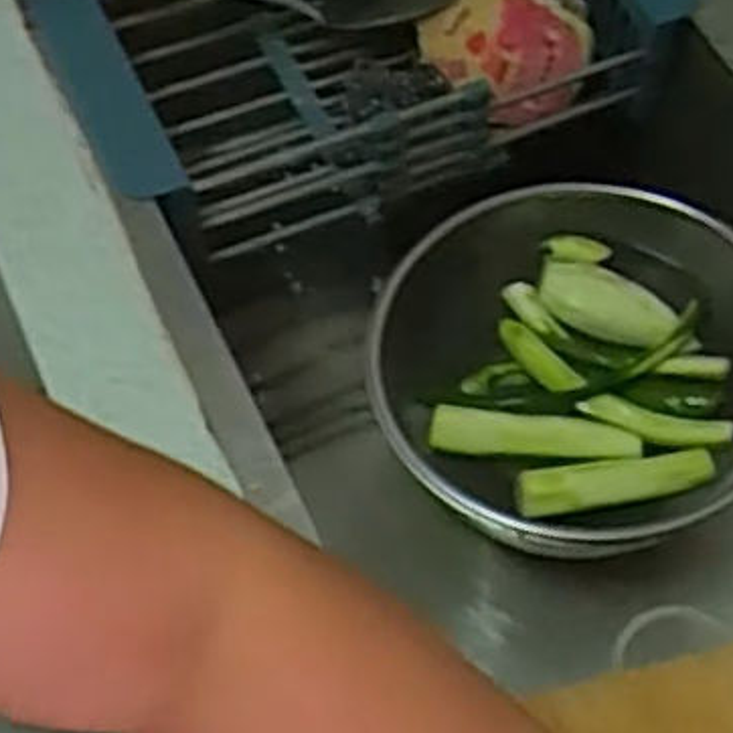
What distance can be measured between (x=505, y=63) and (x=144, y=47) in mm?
248

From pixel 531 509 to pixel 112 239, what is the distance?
0.28m

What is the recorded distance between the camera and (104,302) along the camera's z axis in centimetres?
67.5

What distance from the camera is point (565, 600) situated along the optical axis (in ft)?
2.53

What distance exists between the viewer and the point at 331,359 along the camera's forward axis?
3.229ft

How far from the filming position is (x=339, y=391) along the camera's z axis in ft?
3.25

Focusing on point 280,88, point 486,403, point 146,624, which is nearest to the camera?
point 146,624

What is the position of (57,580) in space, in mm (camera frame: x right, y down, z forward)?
(-71, 50, 290)

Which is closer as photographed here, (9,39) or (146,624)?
(146,624)

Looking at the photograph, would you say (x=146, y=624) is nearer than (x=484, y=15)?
Yes

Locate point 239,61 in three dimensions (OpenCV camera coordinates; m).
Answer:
(-0.085, -0.209, 0.870)

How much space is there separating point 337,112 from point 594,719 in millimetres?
482

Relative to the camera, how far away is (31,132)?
72.9cm

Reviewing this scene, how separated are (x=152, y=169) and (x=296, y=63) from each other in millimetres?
136

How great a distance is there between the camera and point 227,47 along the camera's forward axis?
2.882 ft

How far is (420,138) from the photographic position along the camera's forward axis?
782mm

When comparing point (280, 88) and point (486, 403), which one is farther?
point (280, 88)

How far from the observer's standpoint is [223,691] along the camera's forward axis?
0.34m

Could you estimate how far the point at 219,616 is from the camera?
0.33 meters

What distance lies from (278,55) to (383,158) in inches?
5.31

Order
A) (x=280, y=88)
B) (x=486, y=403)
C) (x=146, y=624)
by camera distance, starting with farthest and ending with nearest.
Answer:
(x=280, y=88)
(x=486, y=403)
(x=146, y=624)

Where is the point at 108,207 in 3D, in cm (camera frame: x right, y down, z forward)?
(-14.0, -8.6, 69.6)

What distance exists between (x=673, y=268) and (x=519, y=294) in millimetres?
102
